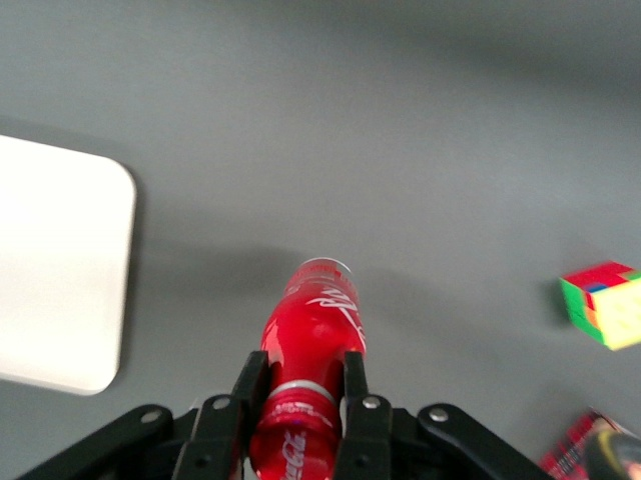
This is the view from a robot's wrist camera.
Could you work out the distance between the colourful cube @ 601,303 and the bottle @ 312,319? Roughly is fine. About 31 centimetres.
Could you work out the distance between the pale pinkish-beige tray @ 54,271 and the point at 177,327? Roughly is fine. About 14 centimetres.
Could you work out the distance between the point at 447,409 and the red box @ 572,452? Roughly is fine. About 45 centimetres.
Could you work out the distance between the point at 234,355 and the point at 309,298? Roughly is fine. About 26 centimetres.
